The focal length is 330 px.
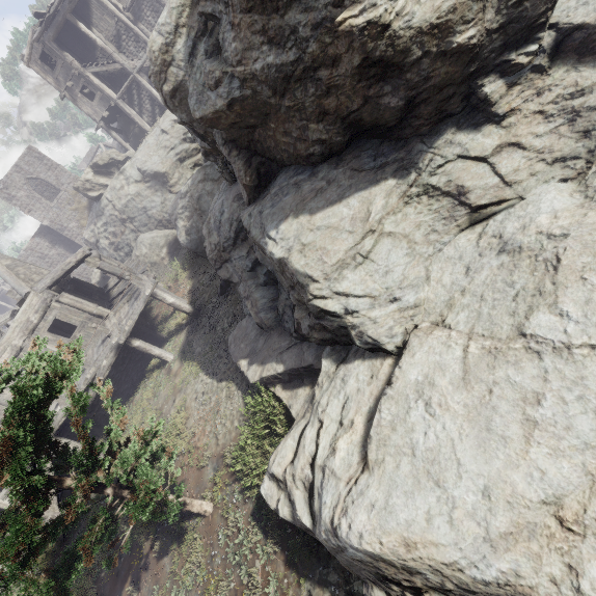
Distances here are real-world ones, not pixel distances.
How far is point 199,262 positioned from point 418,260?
1508 centimetres

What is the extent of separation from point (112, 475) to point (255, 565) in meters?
3.28

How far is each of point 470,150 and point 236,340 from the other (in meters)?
7.65

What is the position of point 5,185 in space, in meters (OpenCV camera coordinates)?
(-28.53, -10.98, 31.50)

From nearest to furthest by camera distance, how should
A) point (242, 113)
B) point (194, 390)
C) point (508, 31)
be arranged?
point (508, 31) → point (242, 113) → point (194, 390)

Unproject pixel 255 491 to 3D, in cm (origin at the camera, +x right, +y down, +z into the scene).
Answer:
(-92, 417, 721)

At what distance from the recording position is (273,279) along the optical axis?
8.74 m

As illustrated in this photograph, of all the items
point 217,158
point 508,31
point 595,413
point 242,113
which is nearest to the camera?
point 595,413

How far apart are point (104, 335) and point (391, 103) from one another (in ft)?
46.1

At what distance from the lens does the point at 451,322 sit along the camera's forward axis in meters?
4.42

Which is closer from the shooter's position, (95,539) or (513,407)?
(513,407)

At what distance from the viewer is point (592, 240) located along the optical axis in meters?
3.57

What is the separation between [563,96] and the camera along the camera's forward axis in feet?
14.3

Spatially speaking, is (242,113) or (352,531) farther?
(242,113)

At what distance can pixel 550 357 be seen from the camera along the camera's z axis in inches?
135

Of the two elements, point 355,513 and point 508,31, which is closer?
point 355,513

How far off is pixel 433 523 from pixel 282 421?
438 cm

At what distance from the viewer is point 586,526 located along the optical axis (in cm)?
293

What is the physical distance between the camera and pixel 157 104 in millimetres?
26771

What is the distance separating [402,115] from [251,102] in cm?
239

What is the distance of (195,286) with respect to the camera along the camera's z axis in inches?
662

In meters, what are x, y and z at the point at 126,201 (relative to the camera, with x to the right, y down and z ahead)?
(-12.28, -6.85, 23.28)

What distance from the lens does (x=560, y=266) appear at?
12.1ft
